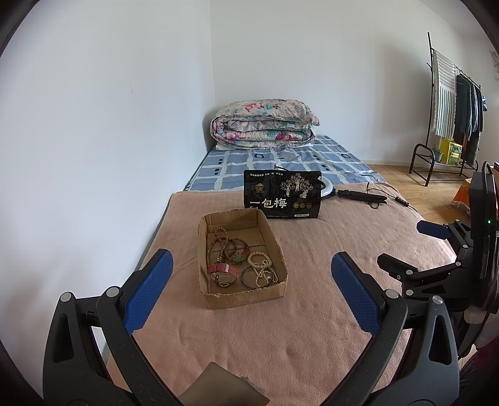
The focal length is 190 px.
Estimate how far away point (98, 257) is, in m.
0.30
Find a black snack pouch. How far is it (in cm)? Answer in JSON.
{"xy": [282, 194], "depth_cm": 57.4}
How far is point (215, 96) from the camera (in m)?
1.53
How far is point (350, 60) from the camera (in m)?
1.30
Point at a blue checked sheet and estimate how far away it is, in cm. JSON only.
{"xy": [280, 162], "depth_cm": 104.9}
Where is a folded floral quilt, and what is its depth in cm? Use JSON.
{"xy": [265, 123], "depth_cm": 121.4}
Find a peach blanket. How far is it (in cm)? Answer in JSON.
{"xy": [280, 327], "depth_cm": 30.1}
